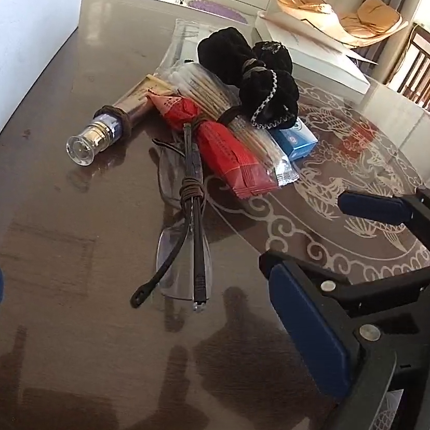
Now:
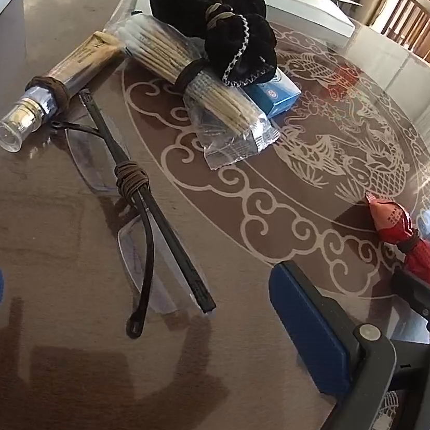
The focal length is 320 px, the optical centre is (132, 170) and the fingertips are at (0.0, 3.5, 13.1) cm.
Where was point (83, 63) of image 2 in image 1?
[140, 100]
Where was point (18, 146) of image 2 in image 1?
[90, 161]
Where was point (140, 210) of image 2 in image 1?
[188, 212]
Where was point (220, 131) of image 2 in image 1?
[250, 167]
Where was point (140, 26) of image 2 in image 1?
[191, 72]
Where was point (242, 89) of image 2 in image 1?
[267, 132]
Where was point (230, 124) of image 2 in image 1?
[258, 161]
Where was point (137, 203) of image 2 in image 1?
[187, 208]
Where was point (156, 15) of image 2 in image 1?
[204, 65]
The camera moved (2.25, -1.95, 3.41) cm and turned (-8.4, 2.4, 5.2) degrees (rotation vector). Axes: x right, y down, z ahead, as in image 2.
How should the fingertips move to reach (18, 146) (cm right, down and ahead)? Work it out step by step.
Match in image 1: (90, 161)
Lens distortion: too large to triangulate
Depth: about 16.4 cm
Right of the camera: about -6.1 cm
Down from the camera: about -1.3 cm
Offset = (right, down, depth) - fingertips = (-6.1, -1.3, 16.4) - (0.0, 3.5, 13.1) = (-6.1, -4.8, 3.3) cm
Would closing now pinch that exact spot? no
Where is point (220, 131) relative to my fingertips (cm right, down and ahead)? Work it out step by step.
Match in image 1: (250, 167)
Lens distortion: small
Corrected for the turn = (250, 167) rotated by (8.4, -2.4, -5.2) degrees = (234, 110)
Disparity in y = 110 - 131 = -21 px
Pixels from centre = 110 - 170 = -60 px
Depth = (focal length * move down - pixels from centre * move ahead) / disparity = (320 * (-1.95) - (-60) * 3.41) / (-21) = (-624 - (-204.6)) / (-21) = -419.4 / (-21) = 20.0 cm
Right of the camera: about 5.7 cm
Down from the camera: about -2.5 cm
Offset = (right, down, depth) - fingertips = (5.7, -2.5, 20.0) - (0.0, 3.5, 13.1) = (5.7, -6.0, 6.9) cm
Would closing now pinch that exact spot? no
